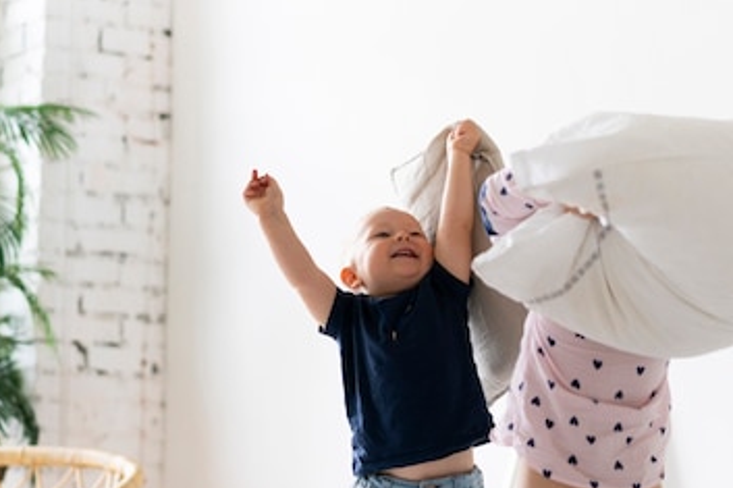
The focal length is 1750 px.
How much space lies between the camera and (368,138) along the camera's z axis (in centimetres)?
432

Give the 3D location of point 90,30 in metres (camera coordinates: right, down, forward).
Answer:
(-0.80, -0.62, 5.14)

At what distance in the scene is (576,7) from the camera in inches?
146

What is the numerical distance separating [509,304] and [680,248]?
73cm

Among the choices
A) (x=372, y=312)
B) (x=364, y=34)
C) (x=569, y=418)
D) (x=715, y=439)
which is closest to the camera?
(x=569, y=418)

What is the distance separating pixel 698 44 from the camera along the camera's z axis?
338 cm

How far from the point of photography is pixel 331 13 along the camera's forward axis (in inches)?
180

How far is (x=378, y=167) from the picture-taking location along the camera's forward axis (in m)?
4.26

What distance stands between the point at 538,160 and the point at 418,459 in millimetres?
835

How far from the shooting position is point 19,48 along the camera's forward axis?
5145 millimetres

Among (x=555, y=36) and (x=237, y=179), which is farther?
(x=237, y=179)

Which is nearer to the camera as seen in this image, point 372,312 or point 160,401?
point 372,312

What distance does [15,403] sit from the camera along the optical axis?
469 cm

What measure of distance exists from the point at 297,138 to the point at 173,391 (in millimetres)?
943

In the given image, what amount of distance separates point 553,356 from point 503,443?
0.46 ft

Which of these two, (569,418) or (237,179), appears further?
(237,179)

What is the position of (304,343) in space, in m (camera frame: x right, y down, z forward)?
(-0.16, 0.26, 4.54)

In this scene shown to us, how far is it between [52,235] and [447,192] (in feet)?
9.21

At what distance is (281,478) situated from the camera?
4.61 meters

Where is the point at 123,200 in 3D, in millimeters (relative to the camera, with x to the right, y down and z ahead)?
(-708, -127, 5126)

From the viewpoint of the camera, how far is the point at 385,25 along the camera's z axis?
4.34m

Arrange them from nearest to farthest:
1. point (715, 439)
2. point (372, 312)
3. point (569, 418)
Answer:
1. point (569, 418)
2. point (372, 312)
3. point (715, 439)

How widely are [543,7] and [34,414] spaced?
1944 millimetres
